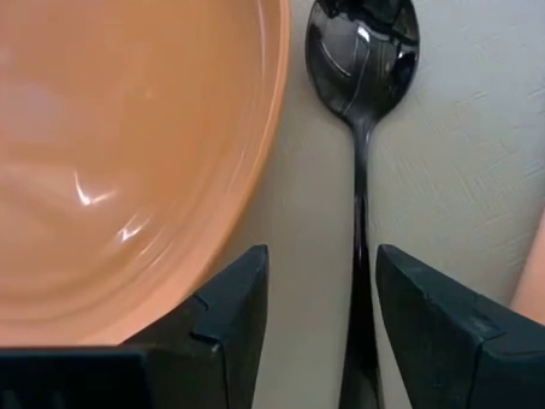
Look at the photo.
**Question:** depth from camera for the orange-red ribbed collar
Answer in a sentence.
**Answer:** I'd need a view that shows the orange-red ribbed collar, and this one doesn't.

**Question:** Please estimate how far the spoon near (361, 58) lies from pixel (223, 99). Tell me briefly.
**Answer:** Somewhere around 5.2 centimetres.

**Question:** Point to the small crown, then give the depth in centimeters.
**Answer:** I don't see the small crown anywhere in the frame.

